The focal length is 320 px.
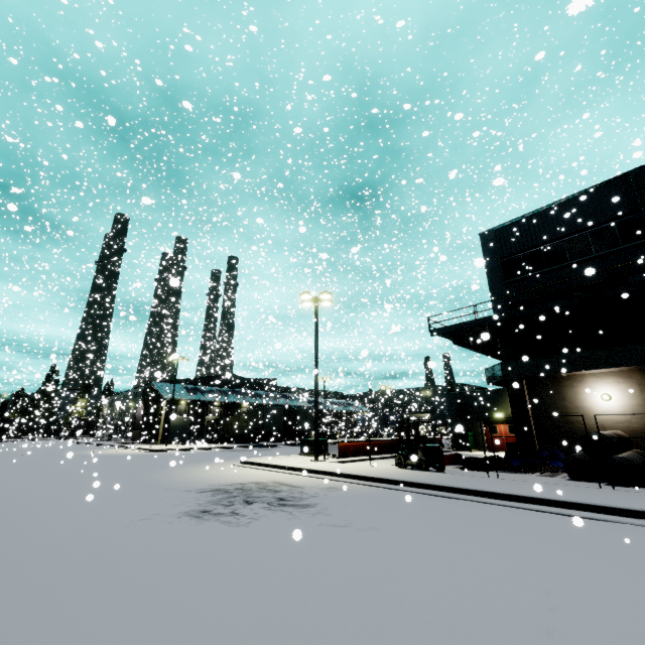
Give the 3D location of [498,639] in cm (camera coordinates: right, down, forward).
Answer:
(173, 313, 318)

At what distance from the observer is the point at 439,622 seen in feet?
11.4

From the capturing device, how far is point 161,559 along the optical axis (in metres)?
5.19

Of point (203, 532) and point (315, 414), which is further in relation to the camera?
point (315, 414)

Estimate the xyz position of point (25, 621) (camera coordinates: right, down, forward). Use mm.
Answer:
(-3257, 3279, 3539)

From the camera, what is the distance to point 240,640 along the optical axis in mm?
3197

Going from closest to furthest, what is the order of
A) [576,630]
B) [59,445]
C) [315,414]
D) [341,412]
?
[576,630]
[315,414]
[59,445]
[341,412]

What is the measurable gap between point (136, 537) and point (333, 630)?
4882 millimetres

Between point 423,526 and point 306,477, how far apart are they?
8171 millimetres

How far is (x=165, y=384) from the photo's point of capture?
44781 millimetres

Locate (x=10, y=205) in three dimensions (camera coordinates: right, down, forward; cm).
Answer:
(-662, -249, 684)

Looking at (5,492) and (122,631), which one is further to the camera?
(5,492)

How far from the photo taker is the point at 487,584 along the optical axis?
432 cm

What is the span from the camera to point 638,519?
7.05m

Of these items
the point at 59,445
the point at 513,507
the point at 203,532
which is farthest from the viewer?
the point at 59,445

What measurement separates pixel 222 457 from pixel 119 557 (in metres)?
21.1

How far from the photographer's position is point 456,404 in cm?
2966

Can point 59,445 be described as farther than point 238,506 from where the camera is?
Yes

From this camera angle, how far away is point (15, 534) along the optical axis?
6.52 meters

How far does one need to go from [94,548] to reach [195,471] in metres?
11.6

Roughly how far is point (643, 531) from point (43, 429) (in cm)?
10610

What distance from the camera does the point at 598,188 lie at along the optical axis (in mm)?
18531

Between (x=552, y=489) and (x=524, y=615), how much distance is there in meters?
7.71
